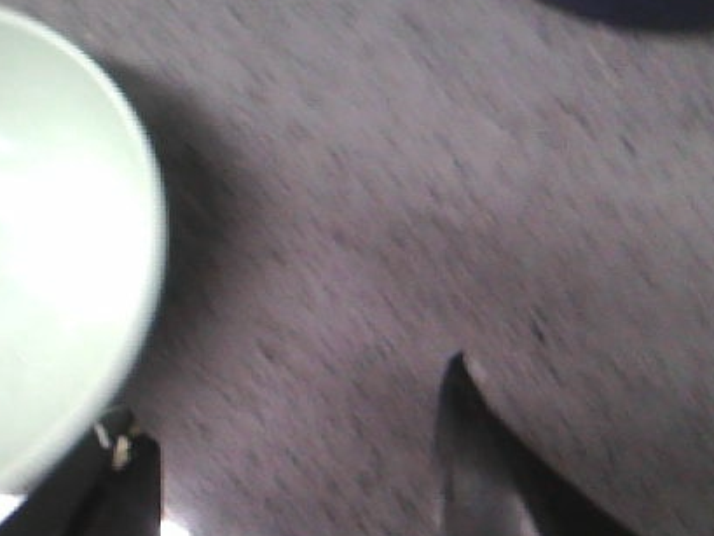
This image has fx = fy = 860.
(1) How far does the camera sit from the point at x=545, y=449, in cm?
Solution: 24.3 centimeters
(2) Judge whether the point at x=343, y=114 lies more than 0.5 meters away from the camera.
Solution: no
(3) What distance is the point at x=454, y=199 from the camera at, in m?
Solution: 0.257 meters
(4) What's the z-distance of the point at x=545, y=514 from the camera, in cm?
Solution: 8.6 centimeters
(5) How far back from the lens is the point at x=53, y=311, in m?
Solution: 0.245 meters
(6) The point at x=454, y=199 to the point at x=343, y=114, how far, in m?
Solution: 0.043 meters
